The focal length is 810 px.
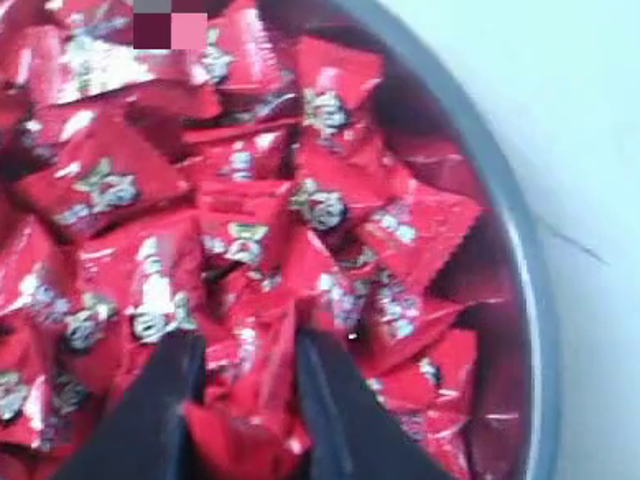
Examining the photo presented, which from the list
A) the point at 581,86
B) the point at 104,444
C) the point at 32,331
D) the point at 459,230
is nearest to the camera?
the point at 104,444

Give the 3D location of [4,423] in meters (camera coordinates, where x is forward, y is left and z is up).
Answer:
(0.196, 0.076, -0.044)

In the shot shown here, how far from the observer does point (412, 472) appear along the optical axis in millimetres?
82

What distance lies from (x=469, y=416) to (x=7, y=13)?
16.1cm

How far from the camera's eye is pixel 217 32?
0.205 meters

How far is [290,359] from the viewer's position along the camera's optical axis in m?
0.107

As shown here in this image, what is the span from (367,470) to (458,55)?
187 millimetres

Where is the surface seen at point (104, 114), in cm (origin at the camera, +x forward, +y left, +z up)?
(19.6, 5.3, 3.1)

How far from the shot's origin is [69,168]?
19.7 cm

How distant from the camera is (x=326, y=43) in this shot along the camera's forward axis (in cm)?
21.1

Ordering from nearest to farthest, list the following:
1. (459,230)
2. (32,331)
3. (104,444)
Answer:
(104,444) → (32,331) → (459,230)

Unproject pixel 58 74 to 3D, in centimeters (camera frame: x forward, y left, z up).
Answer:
(19.9, 6.6, 4.2)

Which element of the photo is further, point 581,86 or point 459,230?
point 581,86

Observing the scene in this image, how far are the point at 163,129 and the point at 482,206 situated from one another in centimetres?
8.5

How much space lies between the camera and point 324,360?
0.105m

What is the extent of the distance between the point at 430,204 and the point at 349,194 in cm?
2.1

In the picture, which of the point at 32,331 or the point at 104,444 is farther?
the point at 32,331

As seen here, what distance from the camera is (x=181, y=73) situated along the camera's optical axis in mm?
200

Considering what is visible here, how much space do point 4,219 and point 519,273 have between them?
13.3 centimetres

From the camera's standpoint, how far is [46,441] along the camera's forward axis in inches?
7.90

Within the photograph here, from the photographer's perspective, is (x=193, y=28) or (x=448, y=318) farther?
(x=448, y=318)

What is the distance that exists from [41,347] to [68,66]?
0.070 meters

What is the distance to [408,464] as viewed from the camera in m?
0.084
